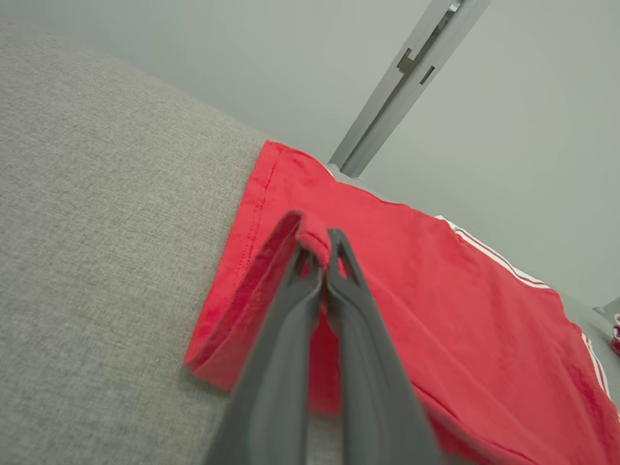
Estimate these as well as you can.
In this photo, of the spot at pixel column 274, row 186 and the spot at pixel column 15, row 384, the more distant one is the spot at pixel column 274, row 186.
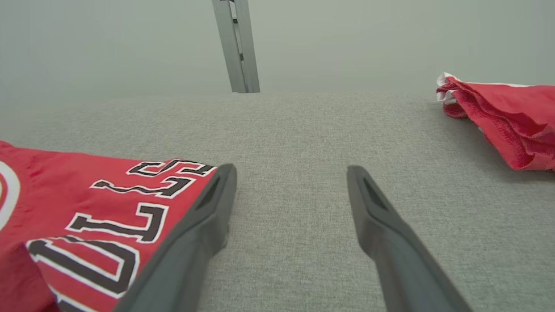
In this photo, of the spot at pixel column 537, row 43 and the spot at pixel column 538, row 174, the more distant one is the spot at pixel column 537, row 43.
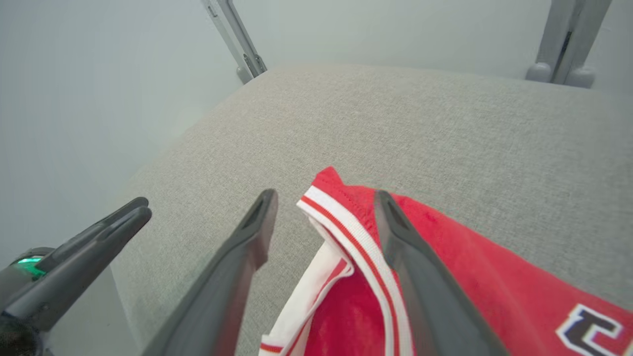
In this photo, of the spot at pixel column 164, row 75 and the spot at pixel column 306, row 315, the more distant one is the spot at pixel column 164, row 75.
